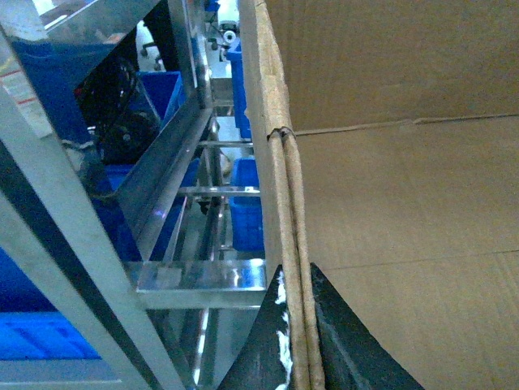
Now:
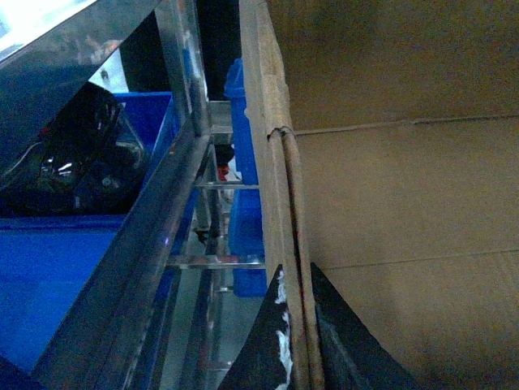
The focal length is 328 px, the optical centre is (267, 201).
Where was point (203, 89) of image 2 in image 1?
[207, 69]
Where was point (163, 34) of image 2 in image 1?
[175, 18]
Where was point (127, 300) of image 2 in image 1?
[148, 206]
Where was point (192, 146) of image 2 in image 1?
[197, 115]
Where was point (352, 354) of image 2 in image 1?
on the gripper
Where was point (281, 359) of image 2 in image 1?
on the gripper
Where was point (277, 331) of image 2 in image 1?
on the gripper
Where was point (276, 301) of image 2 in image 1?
on the gripper
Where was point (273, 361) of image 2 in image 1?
on the gripper
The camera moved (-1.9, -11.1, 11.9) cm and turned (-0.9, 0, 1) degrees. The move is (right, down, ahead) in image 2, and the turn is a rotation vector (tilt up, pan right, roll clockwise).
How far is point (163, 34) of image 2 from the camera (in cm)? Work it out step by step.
Match in image 1: (175, 18)
Lens distortion: small
With the camera's turn undone = (175, 18) rotated by (0.9, 0, -1) degrees = (171, 13)
Disparity in y = 13 − 34 = -21 px
Pixels from centre = 13 − 201 = -188 px
Depth = (focal length × move down − pixels from centre × move ahead) / disparity = (328 × (-11.1) − (-188) × 11.9) / (-21) = (-3640.8 − (-2237.2)) / (-21) = -1403.6 / (-21) = 66.8 cm
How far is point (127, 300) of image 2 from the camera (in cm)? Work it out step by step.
Match in image 1: (148, 206)
Lens distortion: small
With the camera's turn undone = (148, 206) rotated by (0.9, 0, -1) degrees = (148, 203)
Disparity in y = 203 − 300 = -97 px
Pixels from centre = 203 − 201 = 2 px
Depth = (focal length × move down − pixels from centre × move ahead) / disparity = (328 × (-11.1) − 2 × 11.9) / (-97) = (-3640.8 − 23.8) / (-97) = -3664.6 / (-97) = 37.8 cm
